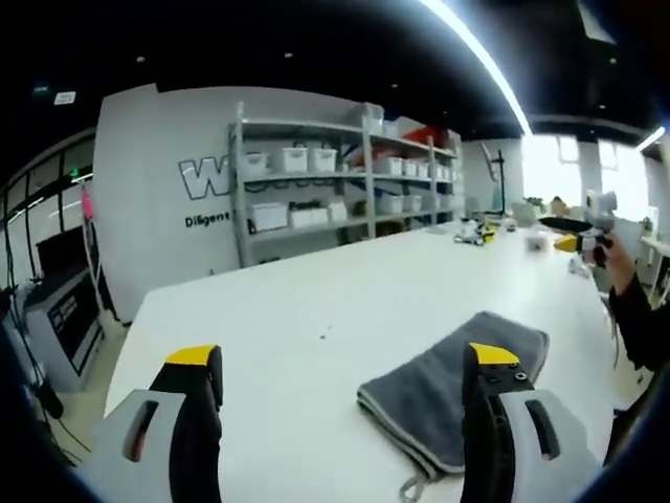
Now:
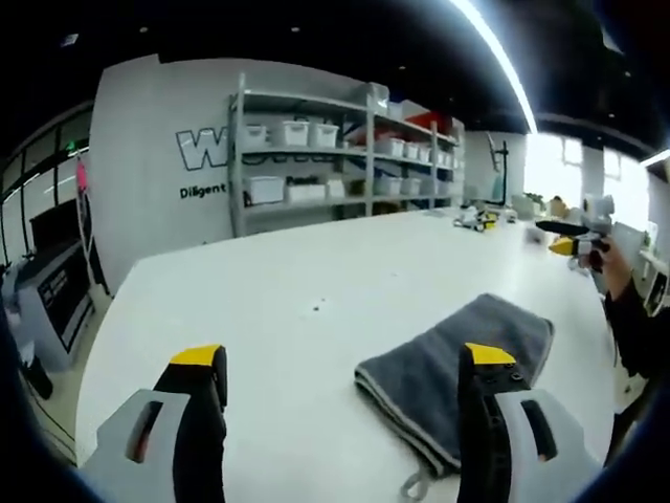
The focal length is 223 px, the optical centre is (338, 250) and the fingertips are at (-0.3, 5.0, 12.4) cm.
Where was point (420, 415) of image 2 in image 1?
[415, 428]
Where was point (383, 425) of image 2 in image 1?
[383, 439]
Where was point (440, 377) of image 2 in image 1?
[434, 394]
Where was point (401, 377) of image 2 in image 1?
[399, 396]
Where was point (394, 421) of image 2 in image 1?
[392, 434]
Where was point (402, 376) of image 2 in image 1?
[400, 395]
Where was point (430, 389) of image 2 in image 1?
[425, 404]
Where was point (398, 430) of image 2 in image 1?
[396, 441]
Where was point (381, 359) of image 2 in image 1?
[381, 380]
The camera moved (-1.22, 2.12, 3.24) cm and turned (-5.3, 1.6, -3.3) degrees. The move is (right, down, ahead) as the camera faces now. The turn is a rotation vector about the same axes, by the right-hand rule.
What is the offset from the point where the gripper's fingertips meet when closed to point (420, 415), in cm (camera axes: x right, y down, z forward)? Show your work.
Match in image 1: (415, 428)
Lens distortion: noticeable, but triangulation still works here
With the camera's turn undone = (415, 428) rotated by (5.3, -1.6, 3.3) degrees = (394, 399)
Disparity in x = 394 - 420 = -26 px
Pixels from centre = 394 - 338 = 56 px
Depth = (focal length * move right - pixels from centre * move ahead) / disparity = (223 * (-1.22) - 56 * 3.24) / (-26) = (-272.06 - 181.44) / (-26) = -453.5 / (-26) = 17.4 cm
Right of the camera ≈ 8.5 cm
Down from the camera ≈ 17.2 cm
From the fingertips = (right, down, depth) - fingertips = (8.5, 17.2, 17.4) - (-0.3, 5.0, 12.4) = (8.8, 12.2, 5.0) cm
Would closing now pinch that exact spot? no
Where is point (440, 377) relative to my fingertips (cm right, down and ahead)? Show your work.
Match in image 1: (434, 394)
Lens distortion: noticeable, but triangulation still works here
With the camera's turn undone = (434, 394) rotated by (5.3, -1.6, 3.3) degrees = (415, 370)
Disparity in x = 415 - 440 = -25 px
Pixels from centre = 415 - 338 = 77 px
Depth = (focal length * move right - pixels from centre * move ahead) / disparity = (223 * (-1.22) - 77 * 3.24) / (-25) = (-272.06 - 249.48) / (-25) = -521.54 / (-25) = 20.9 cm
Right of the camera ≈ 11.9 cm
Down from the camera ≈ 14.9 cm
From the fingertips = (right, down, depth) - fingertips = (11.9, 14.9, 20.9) - (-0.3, 5.0, 12.4) = (12.2, 9.9, 8.5) cm
Would closing now pinch that exact spot? no
